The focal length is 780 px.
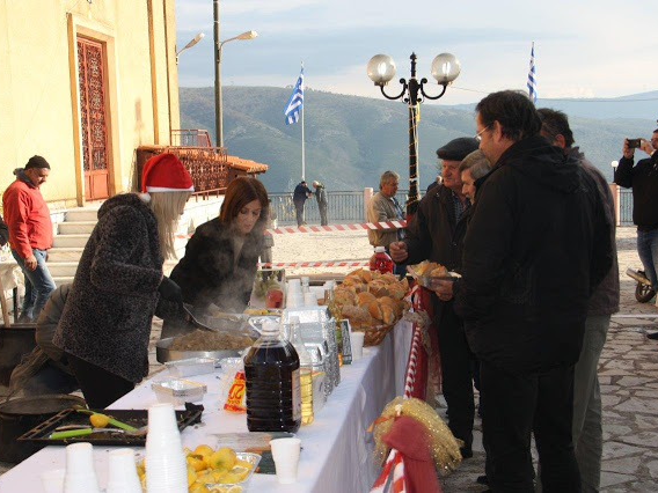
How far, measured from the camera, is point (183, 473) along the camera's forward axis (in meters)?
1.81

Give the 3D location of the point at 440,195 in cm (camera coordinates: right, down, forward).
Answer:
(76, -35, 533)

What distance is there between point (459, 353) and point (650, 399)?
8.54 feet

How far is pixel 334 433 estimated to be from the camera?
286 cm

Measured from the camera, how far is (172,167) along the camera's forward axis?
3808 millimetres

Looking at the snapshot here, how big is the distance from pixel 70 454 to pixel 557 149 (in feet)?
7.89

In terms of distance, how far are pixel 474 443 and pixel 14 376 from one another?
3.22 meters

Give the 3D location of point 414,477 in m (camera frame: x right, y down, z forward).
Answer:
(0.28, 0.77, 2.61)

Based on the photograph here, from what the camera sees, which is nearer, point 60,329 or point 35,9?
point 60,329

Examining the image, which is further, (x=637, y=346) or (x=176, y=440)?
(x=637, y=346)

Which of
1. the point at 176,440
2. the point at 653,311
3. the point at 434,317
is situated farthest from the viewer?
the point at 653,311

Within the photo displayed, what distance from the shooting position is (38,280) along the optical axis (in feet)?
29.7

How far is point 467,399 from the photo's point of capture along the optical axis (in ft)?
16.9

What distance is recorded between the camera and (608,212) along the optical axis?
3.73 metres

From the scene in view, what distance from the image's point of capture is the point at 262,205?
193 inches

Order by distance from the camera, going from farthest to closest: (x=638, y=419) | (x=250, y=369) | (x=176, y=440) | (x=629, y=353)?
(x=629, y=353)
(x=638, y=419)
(x=250, y=369)
(x=176, y=440)

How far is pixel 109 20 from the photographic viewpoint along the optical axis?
1775 centimetres

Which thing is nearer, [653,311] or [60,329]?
[60,329]

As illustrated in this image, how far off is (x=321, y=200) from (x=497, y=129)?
26262 millimetres

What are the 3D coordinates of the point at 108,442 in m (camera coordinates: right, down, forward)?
(-0.75, 0.67, 2.64)

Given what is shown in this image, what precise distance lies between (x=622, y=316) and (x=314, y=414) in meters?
8.55

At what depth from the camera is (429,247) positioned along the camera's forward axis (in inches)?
220

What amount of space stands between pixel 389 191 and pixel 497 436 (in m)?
7.28
